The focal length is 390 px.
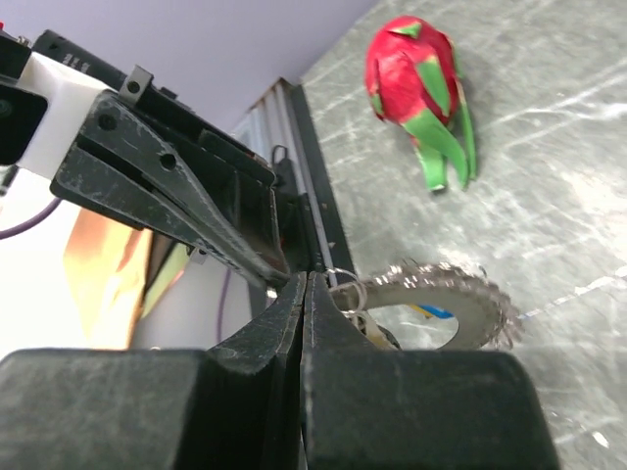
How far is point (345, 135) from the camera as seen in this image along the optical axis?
0.51 meters

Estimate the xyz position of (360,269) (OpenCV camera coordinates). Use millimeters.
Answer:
(42, 39, 410)

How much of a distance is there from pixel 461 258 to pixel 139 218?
0.851 feet

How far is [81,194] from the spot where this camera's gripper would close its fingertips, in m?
0.12

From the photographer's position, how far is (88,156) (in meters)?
0.18

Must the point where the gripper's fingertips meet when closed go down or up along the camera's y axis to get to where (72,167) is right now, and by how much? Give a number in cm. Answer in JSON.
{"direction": "up", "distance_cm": 4.9}

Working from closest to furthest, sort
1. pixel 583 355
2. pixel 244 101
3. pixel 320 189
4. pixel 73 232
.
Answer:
1. pixel 583 355
2. pixel 320 189
3. pixel 244 101
4. pixel 73 232

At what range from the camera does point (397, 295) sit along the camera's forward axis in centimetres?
19.6

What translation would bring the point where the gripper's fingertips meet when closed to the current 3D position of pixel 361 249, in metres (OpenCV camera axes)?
(0.049, -0.001, 0.270)

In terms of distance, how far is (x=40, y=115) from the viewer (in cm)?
18.8

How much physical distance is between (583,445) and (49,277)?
129.8cm

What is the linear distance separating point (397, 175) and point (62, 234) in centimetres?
111.5

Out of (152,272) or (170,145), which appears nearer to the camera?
(170,145)

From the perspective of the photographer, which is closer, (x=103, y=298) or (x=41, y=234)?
(x=103, y=298)

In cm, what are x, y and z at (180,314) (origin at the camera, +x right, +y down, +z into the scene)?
(-22.9, 13.4, 62.7)

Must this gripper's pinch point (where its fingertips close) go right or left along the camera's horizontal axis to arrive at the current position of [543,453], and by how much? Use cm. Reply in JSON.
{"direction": "right", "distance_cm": 2.2}

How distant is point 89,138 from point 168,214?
0.165 feet

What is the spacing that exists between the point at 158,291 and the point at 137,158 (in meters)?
0.58

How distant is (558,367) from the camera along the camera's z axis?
0.848ft

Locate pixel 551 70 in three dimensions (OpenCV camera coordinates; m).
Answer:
(0.206, -0.145, 0.341)

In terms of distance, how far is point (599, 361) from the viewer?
0.24 metres

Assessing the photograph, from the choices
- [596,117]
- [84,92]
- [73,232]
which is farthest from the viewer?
[73,232]

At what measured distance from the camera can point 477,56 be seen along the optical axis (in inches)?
15.93

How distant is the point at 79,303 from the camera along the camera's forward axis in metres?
0.79

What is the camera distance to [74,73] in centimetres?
19.6

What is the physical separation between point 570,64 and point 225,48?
0.50 m

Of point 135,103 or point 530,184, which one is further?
point 530,184
